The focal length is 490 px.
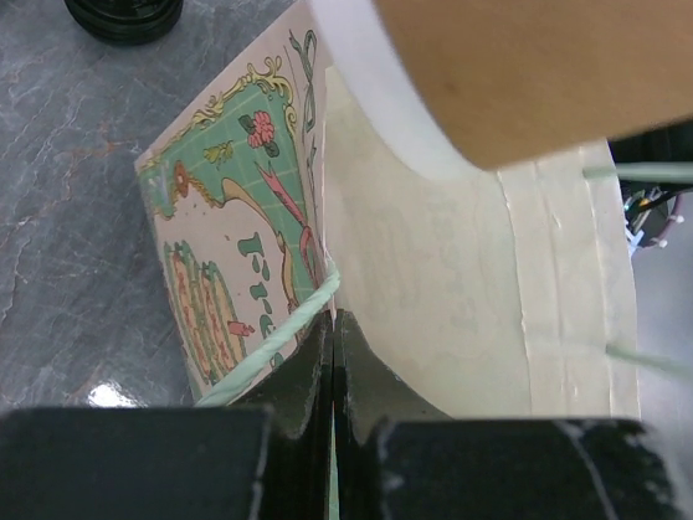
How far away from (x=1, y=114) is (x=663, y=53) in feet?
1.418

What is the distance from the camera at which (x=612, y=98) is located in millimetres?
70

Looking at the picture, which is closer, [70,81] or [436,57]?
[436,57]

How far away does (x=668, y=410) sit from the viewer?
1.798 ft

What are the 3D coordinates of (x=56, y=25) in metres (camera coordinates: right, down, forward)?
(-0.231, -0.187, 0.380)

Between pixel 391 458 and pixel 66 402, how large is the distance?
0.397 m

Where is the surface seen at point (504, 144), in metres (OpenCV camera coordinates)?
(0.027, -0.019, 0.082)

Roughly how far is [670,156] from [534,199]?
0.308 m

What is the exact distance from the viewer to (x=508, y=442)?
0.032 meters

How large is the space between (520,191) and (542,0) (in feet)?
0.544

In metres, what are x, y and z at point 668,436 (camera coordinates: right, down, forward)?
(0.361, 0.198, 0.543)

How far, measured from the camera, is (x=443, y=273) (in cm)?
25.3

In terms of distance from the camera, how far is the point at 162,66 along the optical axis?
15.92 inches

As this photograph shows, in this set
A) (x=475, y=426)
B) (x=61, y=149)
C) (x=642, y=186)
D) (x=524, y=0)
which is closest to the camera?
(x=475, y=426)

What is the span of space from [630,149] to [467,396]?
0.367 m

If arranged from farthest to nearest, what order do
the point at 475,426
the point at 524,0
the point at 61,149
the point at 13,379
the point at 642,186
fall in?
the point at 642,186, the point at 61,149, the point at 13,379, the point at 524,0, the point at 475,426

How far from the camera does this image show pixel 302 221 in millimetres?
150

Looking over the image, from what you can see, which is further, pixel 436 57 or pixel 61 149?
pixel 61 149

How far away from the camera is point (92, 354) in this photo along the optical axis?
1.196 feet

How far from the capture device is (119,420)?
0.034 m

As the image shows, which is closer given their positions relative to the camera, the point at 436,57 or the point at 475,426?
the point at 475,426

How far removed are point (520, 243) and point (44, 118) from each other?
36.1cm

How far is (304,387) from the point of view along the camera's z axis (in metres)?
0.087
